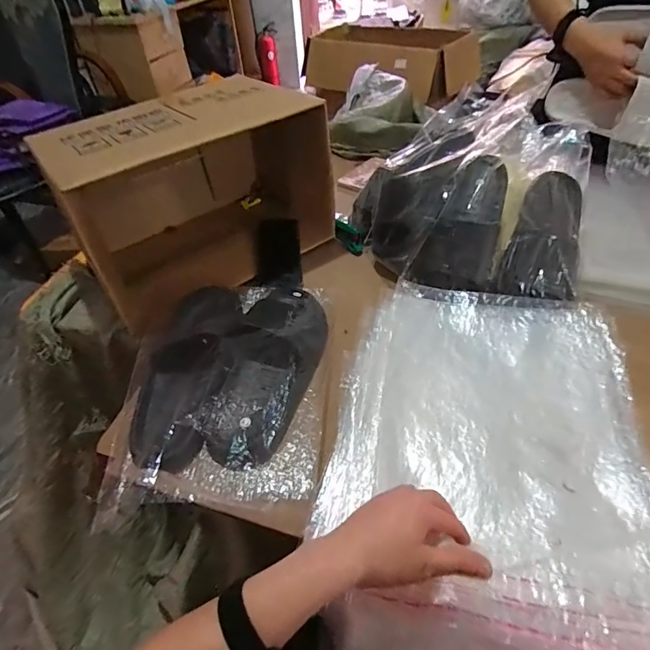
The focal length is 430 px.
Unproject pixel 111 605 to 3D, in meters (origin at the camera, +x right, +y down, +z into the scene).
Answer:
(-0.414, 0.545, 0.829)

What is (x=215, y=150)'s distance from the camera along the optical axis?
2.904 feet

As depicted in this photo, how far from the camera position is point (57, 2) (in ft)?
5.19

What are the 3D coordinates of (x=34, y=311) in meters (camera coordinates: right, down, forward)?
(-0.488, -0.022, 0.715)

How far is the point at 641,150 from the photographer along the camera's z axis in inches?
32.86

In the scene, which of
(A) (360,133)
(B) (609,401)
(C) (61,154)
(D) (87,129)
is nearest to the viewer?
(B) (609,401)

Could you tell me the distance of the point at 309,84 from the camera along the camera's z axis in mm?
2234

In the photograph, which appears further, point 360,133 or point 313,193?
point 360,133

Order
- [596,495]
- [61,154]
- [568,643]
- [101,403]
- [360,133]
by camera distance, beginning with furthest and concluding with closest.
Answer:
[360,133]
[101,403]
[61,154]
[596,495]
[568,643]

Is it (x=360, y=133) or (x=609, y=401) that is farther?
(x=360, y=133)

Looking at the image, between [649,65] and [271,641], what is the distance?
1.09 m

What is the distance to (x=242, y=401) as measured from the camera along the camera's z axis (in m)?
0.49

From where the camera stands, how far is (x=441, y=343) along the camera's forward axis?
0.61 m

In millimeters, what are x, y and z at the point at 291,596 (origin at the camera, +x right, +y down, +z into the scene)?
(-26, 208, 326)

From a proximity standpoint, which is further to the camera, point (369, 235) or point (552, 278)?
point (369, 235)

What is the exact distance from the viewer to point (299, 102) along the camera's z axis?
673 mm

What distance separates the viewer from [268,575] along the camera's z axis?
345mm

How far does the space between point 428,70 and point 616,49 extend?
1.37 meters

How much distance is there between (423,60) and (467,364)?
1.95 metres

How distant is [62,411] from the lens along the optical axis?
760 millimetres

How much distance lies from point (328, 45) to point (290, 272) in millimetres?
1876

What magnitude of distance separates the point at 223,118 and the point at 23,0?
1839 millimetres

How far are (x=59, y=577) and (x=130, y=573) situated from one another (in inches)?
4.96
